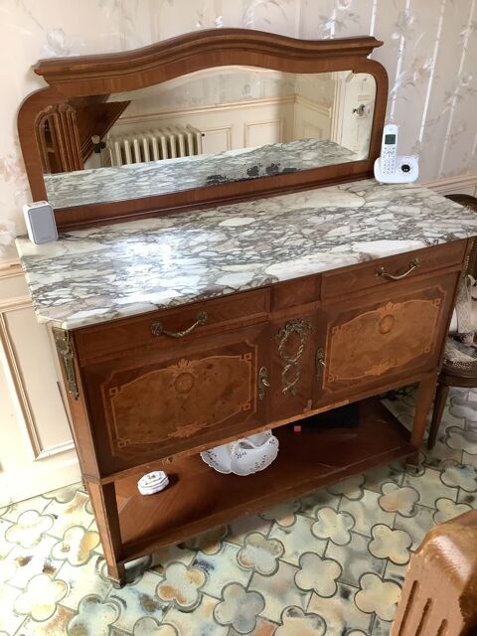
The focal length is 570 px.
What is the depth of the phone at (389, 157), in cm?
176.5
